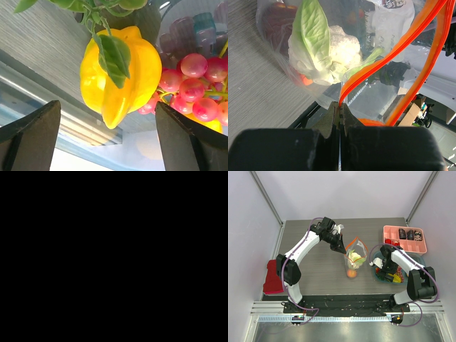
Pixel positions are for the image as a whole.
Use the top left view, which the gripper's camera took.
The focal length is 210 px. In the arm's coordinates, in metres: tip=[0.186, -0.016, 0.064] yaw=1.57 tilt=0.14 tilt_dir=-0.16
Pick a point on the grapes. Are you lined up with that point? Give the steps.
Grapes: at (210, 85)
Spot straight below the gripper: (106, 103)
Error right in the picture ≈ 0.079 m
Error up in the picture ≈ 0.001 m
Picture right, in the arm's axes = (cos(yaw), sin(yaw)) = (cos(1.57), sin(1.57)) = (0.001, 1.000)
Picture up, in the arm's axes = (-sin(yaw), cos(yaw)) = (-1.000, 0.001)
Move = error right * picture right + error up * picture up = 0.079 * (0.001, 1.000) + 0.001 * (-1.000, 0.001) = (-0.001, 0.079) m
Goal = tip + move = (0.186, -0.016) + (-0.001, 0.079) = (0.185, 0.063) m
Distance to move = sqrt((-0.001)^2 + 0.079^2) = 0.079 m
Lined up (within 0.02 m)? 0.079 >= 0.02, so no
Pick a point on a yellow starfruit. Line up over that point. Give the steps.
Yellow starfruit: at (145, 74)
Spot straight below the gripper: (106, 103)
Error right in the picture ≈ 0.026 m
Error up in the picture ≈ 0.016 m
Picture right, in the arm's axes = (cos(yaw), sin(yaw)) = (cos(1.57), sin(1.57)) = (0.001, 1.000)
Picture up, in the arm's axes = (-sin(yaw), cos(yaw)) = (-1.000, 0.001)
Move = error right * picture right + error up * picture up = 0.026 * (0.001, 1.000) + 0.016 * (-1.000, 0.001) = (-0.016, 0.026) m
Goal = tip + move = (0.186, -0.016) + (-0.016, 0.026) = (0.170, 0.010) m
Distance to move = sqrt((-0.016)^2 + 0.026^2) = 0.031 m
Lined up before the move (within 0.02 m)? 0.031 >= 0.02, so no
